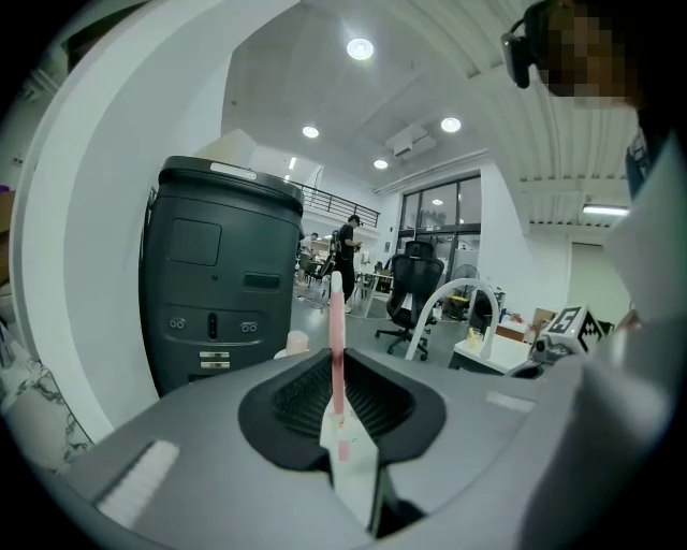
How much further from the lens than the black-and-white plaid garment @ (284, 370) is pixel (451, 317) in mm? I can't spot any black-and-white plaid garment.
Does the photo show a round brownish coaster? no
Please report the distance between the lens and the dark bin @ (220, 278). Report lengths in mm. 421 mm
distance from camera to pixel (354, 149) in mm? 4949 mm
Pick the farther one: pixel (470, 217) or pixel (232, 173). pixel (470, 217)
